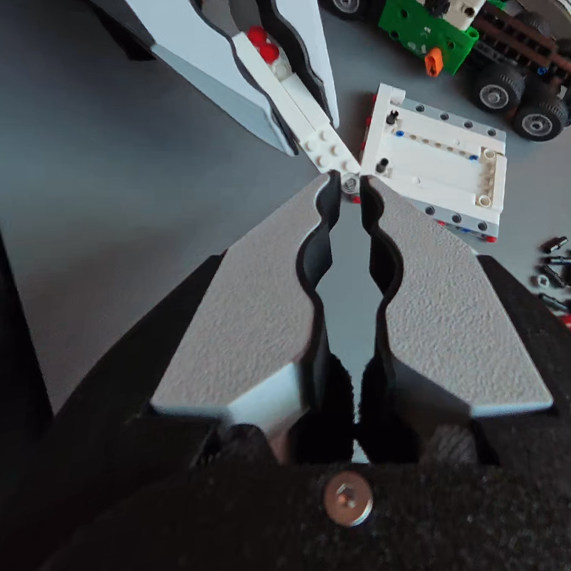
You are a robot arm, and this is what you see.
[request] Are the camera and the surface at [48, 229] separated by more than 5 inches? Answer yes or no.
[reply] Yes
[request] Distance from the surface at [22, 556] to the surface at [79, 224]? Round it.
[reply] Roughly 7 inches
[request] The surface at [22, 556] vs the surface at [79, 224]: is the first one farther from the camera? Answer yes or no.
[reply] No
